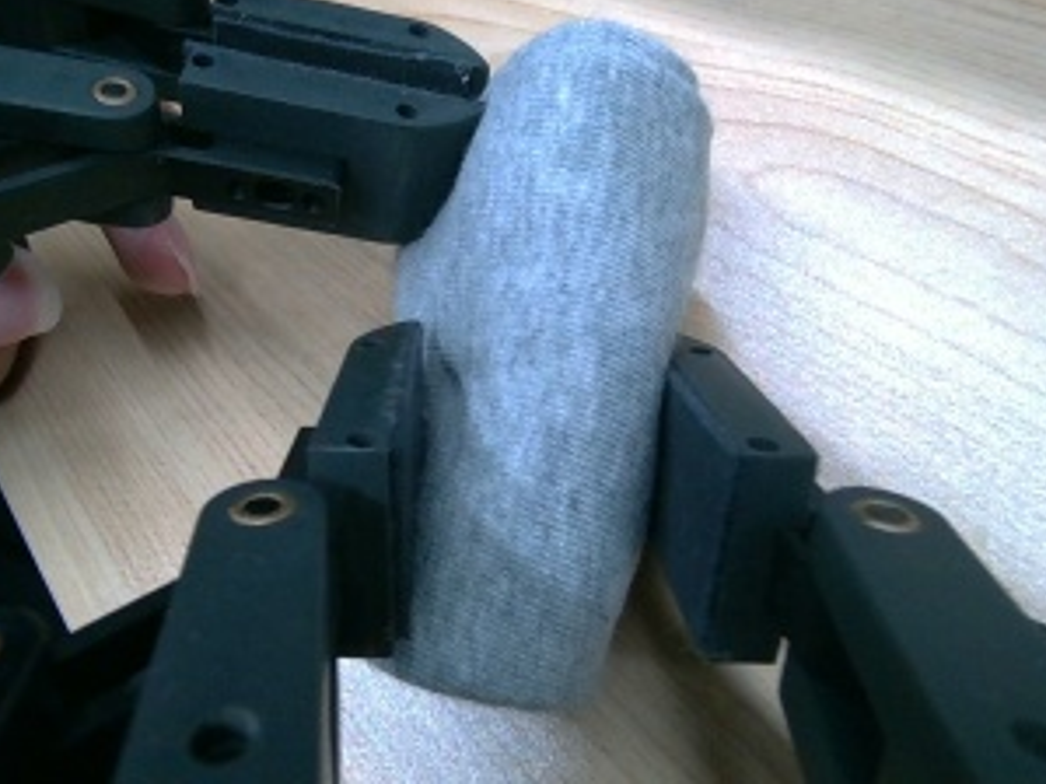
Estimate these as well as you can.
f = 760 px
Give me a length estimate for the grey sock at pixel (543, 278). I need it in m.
0.073 m.
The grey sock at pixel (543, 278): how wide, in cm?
2.7 cm.
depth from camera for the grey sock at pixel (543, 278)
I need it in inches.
3.2 in.
